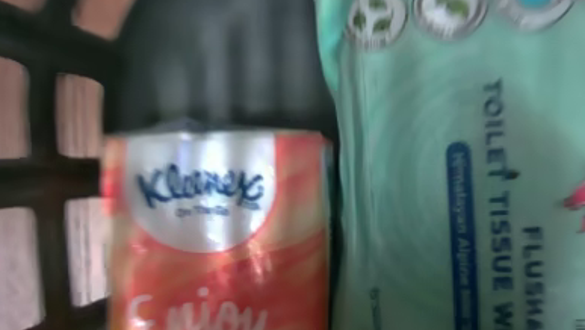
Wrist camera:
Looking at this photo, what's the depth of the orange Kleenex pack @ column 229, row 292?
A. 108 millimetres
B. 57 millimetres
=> A
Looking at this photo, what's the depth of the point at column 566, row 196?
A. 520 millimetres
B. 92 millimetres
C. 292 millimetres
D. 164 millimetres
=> B
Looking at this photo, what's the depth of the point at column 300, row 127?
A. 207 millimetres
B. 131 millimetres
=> B
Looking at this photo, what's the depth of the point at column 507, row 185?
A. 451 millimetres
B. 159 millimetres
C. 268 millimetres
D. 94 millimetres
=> D
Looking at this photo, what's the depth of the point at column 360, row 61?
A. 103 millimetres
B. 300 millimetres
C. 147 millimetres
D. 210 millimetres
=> A
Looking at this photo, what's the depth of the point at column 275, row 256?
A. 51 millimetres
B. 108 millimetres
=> B
